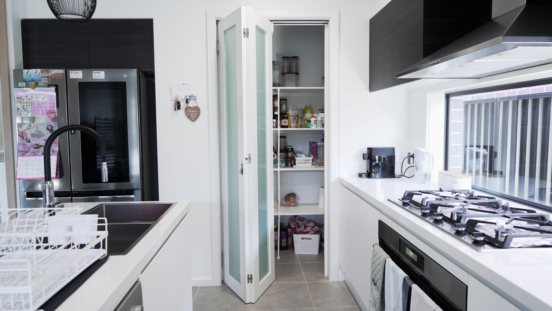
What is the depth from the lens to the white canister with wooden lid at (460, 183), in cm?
206.8
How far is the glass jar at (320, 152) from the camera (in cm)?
355.1
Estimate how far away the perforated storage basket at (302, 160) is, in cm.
342.4
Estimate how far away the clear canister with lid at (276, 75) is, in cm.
342.0
